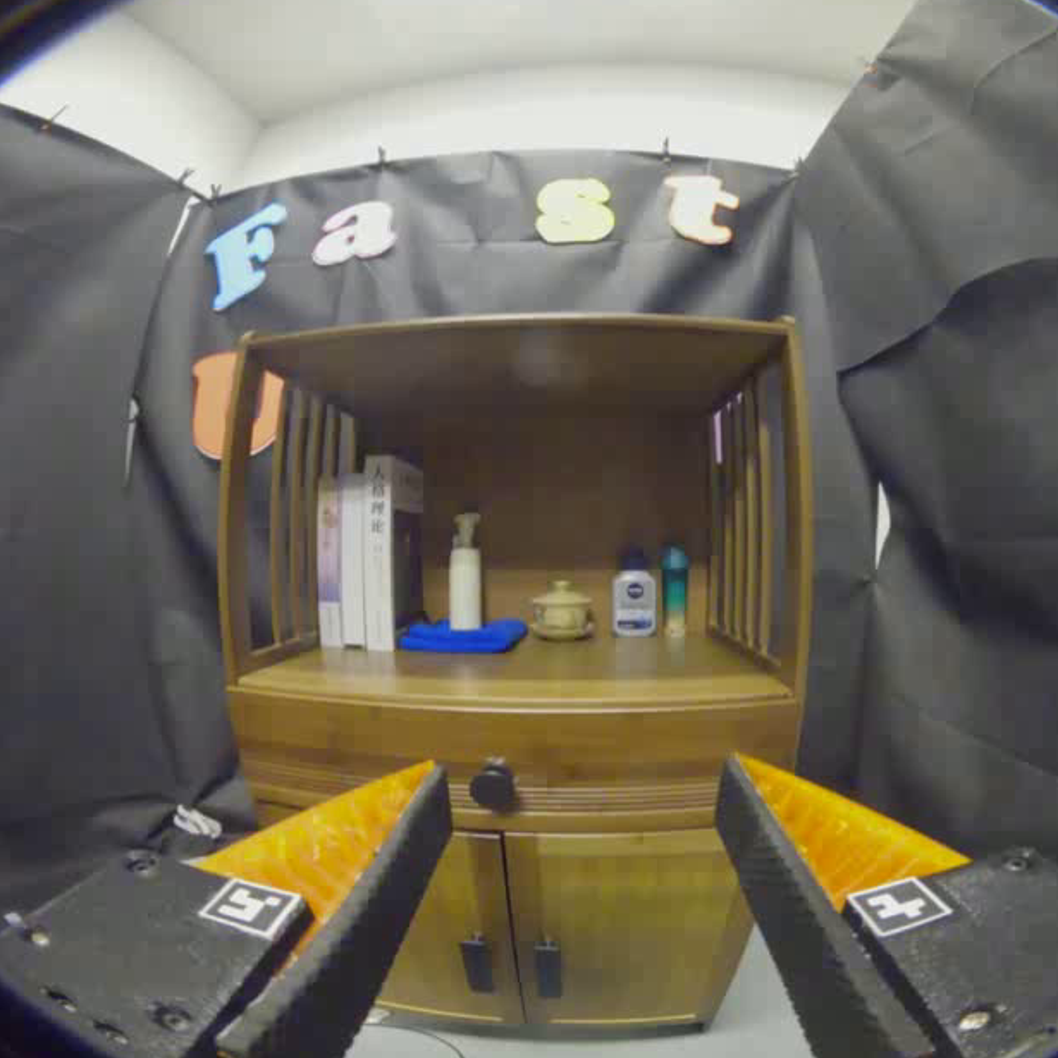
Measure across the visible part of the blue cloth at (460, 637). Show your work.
True size ~ 16.1 cm
Opposite edges: (399, 639), (523, 635)
Size in pixels = sqrt((523 - 399)**2 + (639 - 635)**2) = 124 px
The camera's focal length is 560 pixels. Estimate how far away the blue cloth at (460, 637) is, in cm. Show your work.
Distance from the camera = focal length * true size / size in pixels = 560 * 16.1 / 124 = 72.7 cm
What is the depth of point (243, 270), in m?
1.07
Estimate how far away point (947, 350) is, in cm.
75.6
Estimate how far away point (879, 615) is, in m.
1.03
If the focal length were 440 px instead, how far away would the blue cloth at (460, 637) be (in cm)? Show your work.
Distance from the camera = focal length * true size / size in pixels = 440 * 16.1 / 124 = 57.1 cm
